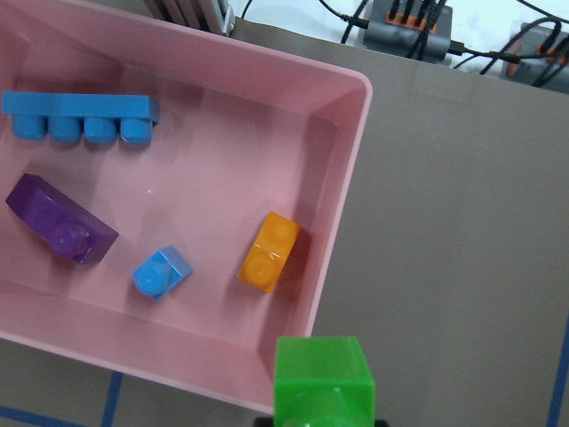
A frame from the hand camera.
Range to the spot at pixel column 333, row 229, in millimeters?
The depth is 297 millimeters.
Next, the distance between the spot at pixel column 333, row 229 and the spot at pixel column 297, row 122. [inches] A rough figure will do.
Close to 6 inches.
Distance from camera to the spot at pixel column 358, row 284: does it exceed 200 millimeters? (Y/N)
Y
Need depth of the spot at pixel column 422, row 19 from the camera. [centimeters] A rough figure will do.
I'd say 48 centimeters.
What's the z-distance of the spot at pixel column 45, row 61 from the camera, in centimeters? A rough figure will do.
Estimated at 41 centimeters.
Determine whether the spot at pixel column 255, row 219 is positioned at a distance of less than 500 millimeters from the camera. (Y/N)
Y
